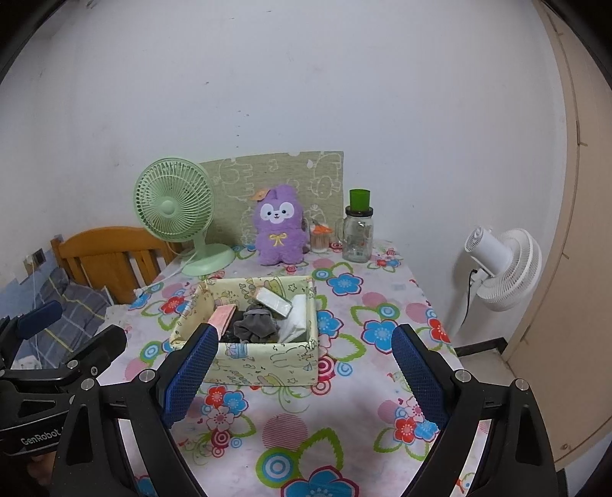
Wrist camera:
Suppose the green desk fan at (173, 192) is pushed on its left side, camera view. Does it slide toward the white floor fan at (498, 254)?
yes
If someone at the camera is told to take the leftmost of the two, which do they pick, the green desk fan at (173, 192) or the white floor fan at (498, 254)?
the green desk fan
